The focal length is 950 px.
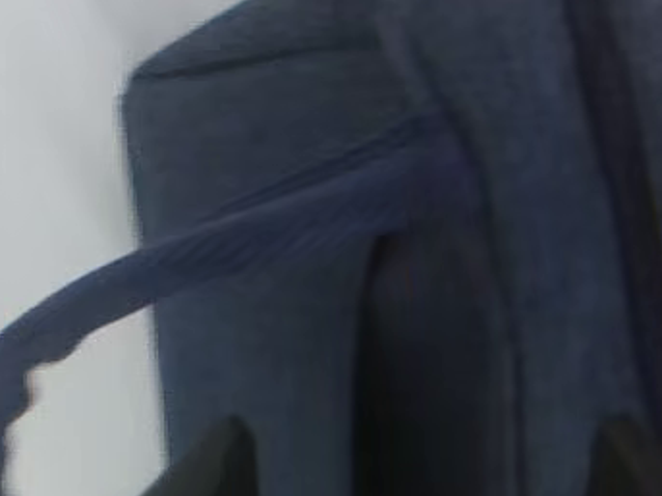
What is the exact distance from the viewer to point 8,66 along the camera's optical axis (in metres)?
0.310

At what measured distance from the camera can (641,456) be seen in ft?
0.333

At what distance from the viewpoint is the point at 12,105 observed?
1.016ft

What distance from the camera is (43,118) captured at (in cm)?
31.2

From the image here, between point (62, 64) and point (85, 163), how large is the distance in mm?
32

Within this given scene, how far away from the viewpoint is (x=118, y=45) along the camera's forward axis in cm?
31.7

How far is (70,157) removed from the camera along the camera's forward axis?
1.027ft

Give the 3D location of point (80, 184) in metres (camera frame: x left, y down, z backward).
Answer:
(0.080, -0.021, -0.313)

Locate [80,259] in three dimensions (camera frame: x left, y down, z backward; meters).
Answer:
(0.080, 0.004, -0.313)

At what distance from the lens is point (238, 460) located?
0.105 metres

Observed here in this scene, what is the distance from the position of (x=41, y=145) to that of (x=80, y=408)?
8.5cm

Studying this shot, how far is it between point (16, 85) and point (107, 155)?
34 mm

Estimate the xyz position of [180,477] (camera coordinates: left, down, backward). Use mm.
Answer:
(15, 24, -101)

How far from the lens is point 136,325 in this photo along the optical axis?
31.7 centimetres

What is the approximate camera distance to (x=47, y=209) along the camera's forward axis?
311mm
